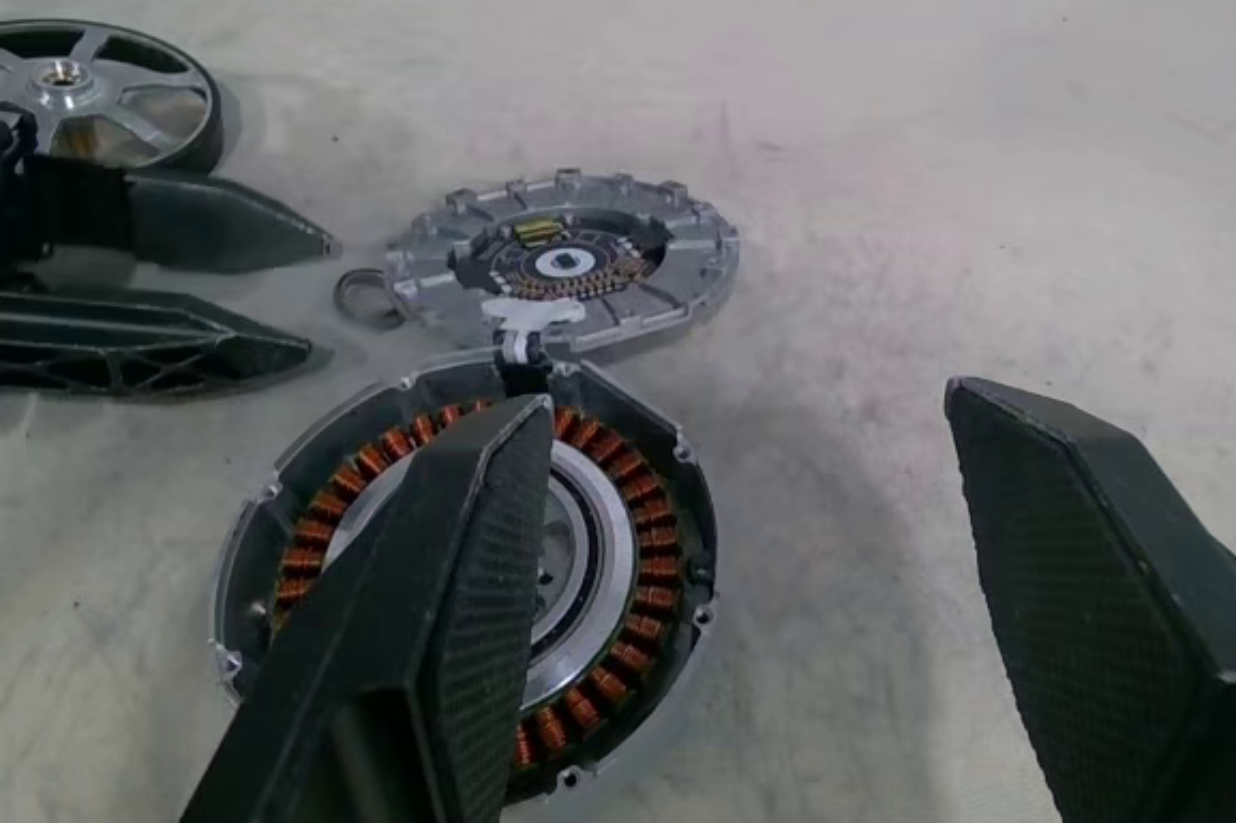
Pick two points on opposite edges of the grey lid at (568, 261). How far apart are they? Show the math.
Real size ≈ 9.2 cm
Endpoints: (392, 247), (733, 276)
Apparent size = √((733 - 392)² + (276 - 247)²) = 342 px
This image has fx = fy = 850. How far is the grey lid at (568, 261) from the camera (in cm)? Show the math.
Depth = focal length × real size / apparent size = 850 × 9.2 / 342 = 22.9 cm
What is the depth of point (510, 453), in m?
0.09
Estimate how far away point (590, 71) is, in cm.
30.2
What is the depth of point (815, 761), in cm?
15.7
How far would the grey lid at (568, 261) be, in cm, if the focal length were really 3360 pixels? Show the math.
Depth = focal length × real size / apparent size = 3360 × 9.2 / 342 = 90.4 cm
